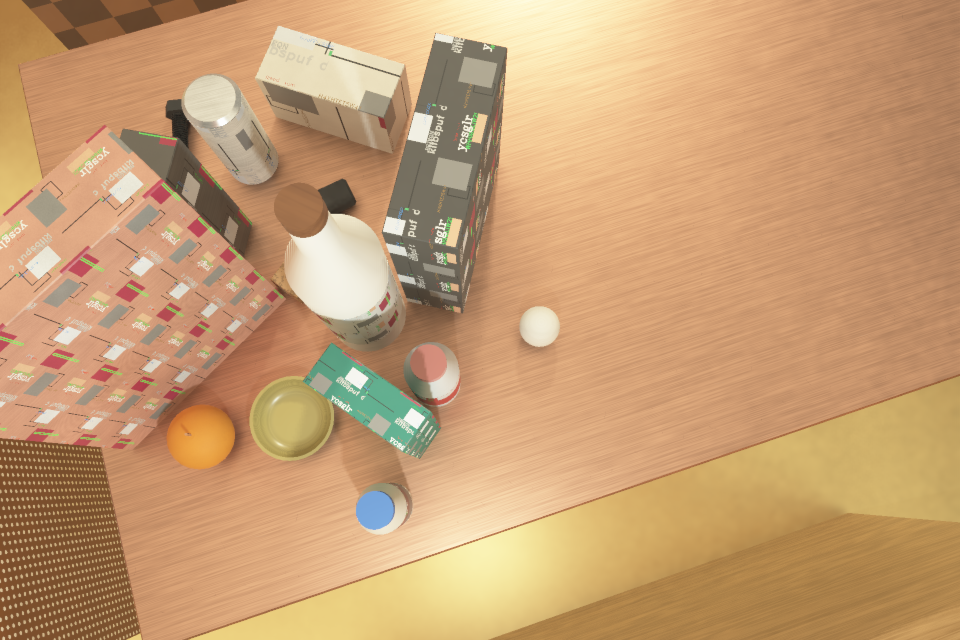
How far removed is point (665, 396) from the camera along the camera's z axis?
0.727 metres

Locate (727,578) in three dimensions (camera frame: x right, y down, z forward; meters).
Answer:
(0.447, 0.467, 1.327)

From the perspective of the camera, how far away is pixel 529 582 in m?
1.507

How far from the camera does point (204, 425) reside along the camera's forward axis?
2.186 feet

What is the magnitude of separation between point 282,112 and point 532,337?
0.354 metres

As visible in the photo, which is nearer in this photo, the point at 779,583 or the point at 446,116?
the point at 446,116

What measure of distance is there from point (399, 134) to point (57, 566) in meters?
0.833

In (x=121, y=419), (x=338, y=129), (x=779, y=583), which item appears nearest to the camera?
(x=121, y=419)

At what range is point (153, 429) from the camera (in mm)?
717

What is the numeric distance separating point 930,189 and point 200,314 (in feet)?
2.429

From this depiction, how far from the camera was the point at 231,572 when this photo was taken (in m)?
0.689

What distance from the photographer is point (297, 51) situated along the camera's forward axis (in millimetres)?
718

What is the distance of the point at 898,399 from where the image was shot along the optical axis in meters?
1.592

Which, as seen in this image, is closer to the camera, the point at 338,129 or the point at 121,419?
the point at 121,419

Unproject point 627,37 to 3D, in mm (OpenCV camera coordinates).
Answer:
(163, -312, 812)

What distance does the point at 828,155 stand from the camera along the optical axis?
784mm

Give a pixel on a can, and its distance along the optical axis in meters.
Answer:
(230,128), 0.655 meters

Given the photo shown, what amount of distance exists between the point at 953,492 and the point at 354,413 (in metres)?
1.513
